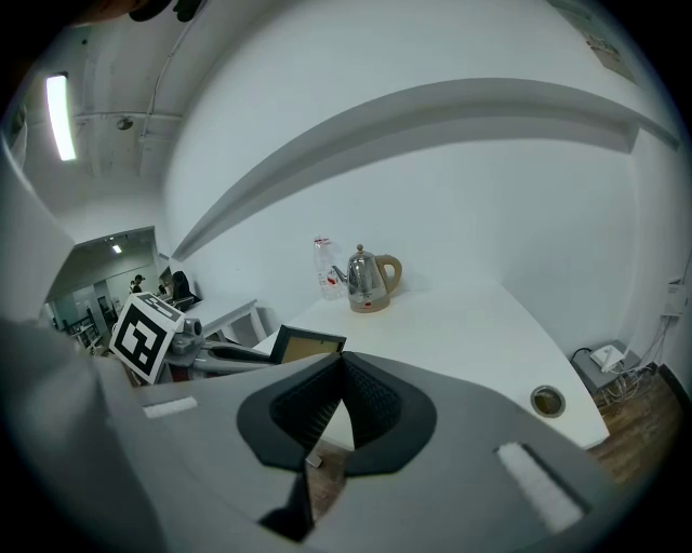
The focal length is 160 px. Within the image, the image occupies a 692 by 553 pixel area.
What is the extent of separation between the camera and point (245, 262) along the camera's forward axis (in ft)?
3.481

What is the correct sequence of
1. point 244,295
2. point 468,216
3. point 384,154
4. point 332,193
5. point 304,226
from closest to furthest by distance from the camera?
point 468,216 < point 384,154 < point 332,193 < point 304,226 < point 244,295

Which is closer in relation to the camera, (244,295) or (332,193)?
(332,193)

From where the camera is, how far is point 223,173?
2.350ft

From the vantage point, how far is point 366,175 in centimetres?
57.8

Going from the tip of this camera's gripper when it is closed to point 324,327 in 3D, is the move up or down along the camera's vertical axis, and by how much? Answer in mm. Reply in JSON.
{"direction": "down", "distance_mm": 124}

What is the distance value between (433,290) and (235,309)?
106.2 cm

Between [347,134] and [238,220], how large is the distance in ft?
2.894

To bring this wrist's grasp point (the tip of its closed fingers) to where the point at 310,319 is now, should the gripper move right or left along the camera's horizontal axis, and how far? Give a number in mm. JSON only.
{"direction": "left", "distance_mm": 129}

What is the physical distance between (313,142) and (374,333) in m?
0.754

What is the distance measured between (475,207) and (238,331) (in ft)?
7.047

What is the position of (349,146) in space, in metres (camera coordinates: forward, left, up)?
(0.561, -0.012, 0.516)

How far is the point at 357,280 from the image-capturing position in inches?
22.09

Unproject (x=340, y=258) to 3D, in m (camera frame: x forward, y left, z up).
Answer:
(0.737, 0.030, 0.070)

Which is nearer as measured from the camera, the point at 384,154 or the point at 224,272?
the point at 384,154

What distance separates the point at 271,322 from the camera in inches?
44.91

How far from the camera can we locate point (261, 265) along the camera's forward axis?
99.0 cm

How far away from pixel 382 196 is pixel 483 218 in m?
0.379

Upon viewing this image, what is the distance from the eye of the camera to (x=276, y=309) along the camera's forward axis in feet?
3.489

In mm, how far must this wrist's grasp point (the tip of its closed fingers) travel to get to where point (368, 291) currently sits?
442

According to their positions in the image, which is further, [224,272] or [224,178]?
[224,272]

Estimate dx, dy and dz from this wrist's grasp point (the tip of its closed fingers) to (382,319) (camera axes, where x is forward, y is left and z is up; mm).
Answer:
(390, -118, -89)

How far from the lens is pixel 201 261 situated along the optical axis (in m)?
1.466

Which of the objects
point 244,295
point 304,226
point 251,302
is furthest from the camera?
point 244,295

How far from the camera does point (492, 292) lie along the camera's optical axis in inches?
17.76

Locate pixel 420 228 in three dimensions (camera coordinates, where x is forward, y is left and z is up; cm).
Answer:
(56.0, -27.0, 16.8)

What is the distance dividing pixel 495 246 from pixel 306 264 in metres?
0.826
